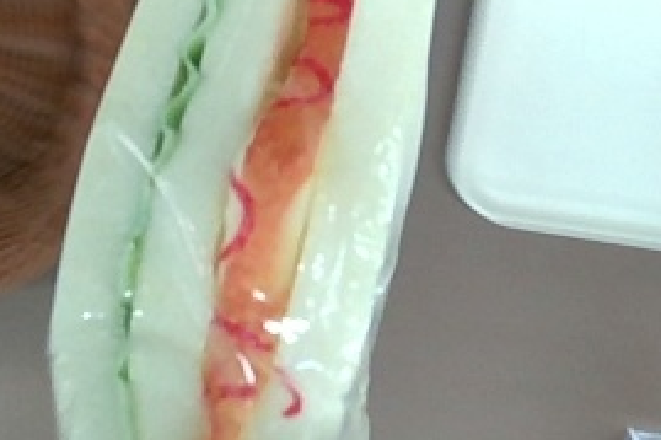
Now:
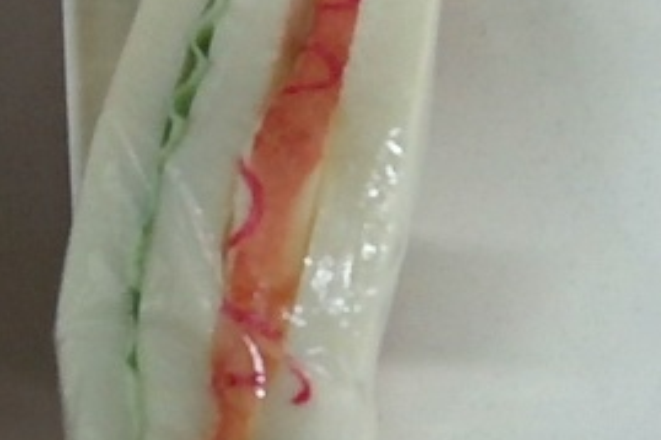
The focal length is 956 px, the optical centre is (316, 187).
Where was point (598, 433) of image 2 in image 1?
out of view
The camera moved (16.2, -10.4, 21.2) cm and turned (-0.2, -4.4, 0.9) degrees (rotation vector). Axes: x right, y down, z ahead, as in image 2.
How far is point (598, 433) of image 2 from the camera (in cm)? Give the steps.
Same point in image 1: out of view, so can't triangulate
Depth ≈ 22.3 cm
